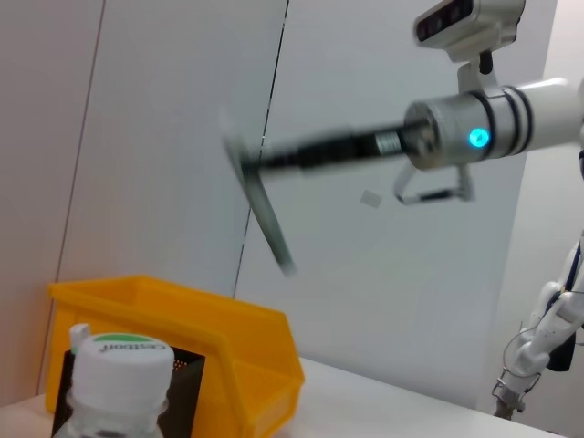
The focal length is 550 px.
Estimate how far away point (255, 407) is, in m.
0.467
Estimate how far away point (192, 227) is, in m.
0.794
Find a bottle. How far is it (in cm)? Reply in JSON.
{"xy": [122, 371], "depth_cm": 17.6}
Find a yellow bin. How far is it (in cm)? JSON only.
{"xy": [252, 382], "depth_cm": 58.4}
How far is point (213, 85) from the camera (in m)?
0.769
